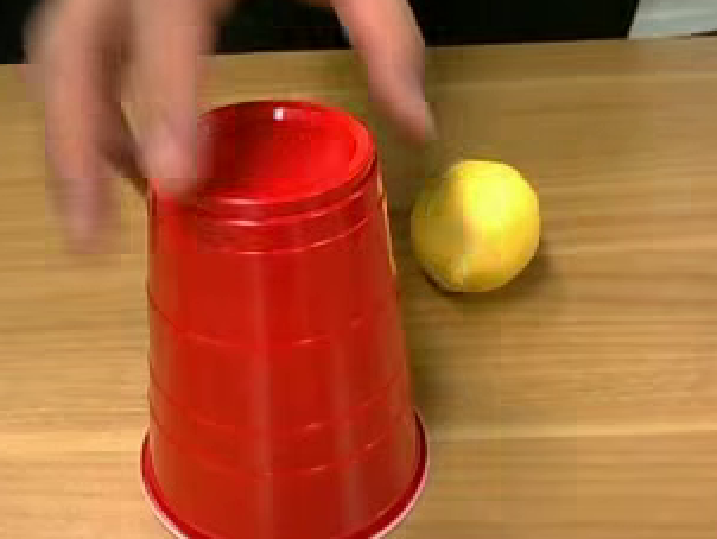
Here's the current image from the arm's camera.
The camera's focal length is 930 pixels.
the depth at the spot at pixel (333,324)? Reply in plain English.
The distance between the lens and the spot at pixel (333,324) is 25.6 centimetres.

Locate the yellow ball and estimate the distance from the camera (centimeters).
(476,229), 35.9 centimetres

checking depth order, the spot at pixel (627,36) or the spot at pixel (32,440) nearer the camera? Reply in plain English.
Between the spot at pixel (627,36) and the spot at pixel (32,440), the one more in the foreground is the spot at pixel (32,440).

